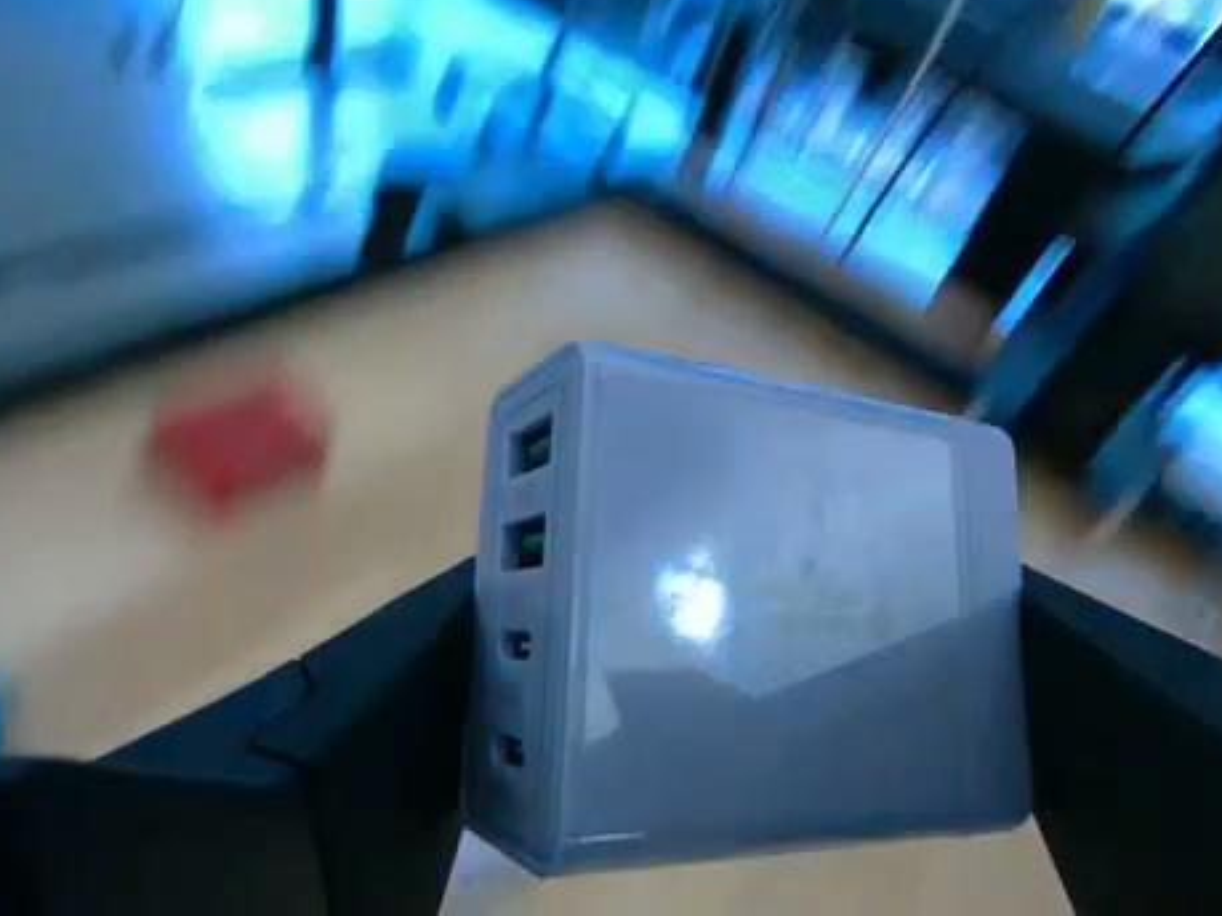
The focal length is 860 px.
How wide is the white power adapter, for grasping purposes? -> 58 millimeters
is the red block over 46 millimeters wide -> yes
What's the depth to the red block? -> 344 millimeters
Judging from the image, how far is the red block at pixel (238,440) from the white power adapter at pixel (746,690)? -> 319 millimeters
